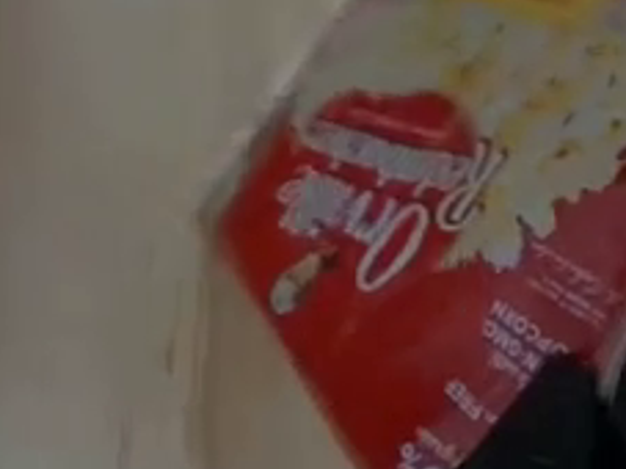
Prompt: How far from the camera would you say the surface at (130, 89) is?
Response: 0.279 meters or so.

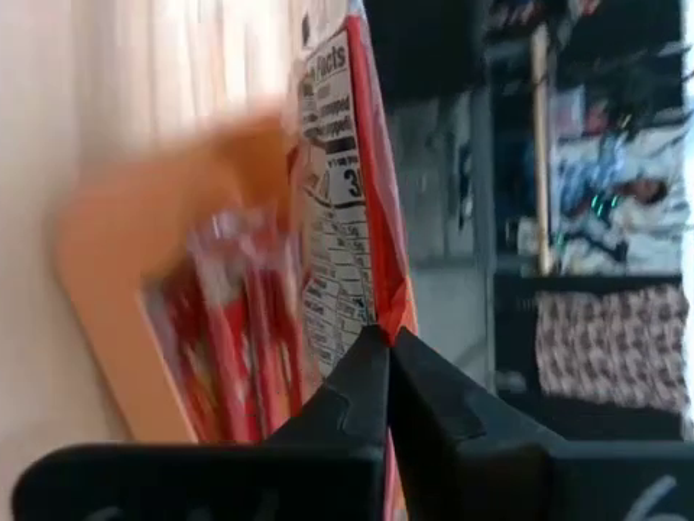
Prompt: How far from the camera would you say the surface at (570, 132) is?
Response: 2.830 meters or so.

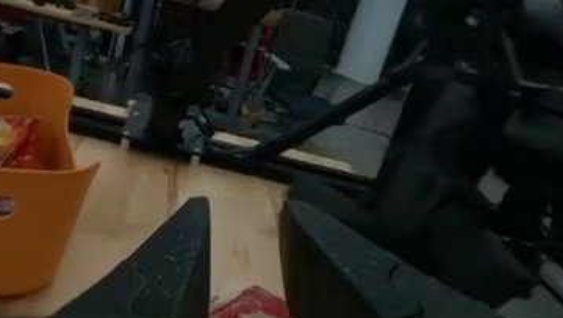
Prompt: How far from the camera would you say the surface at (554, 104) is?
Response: 0.327 meters or so.

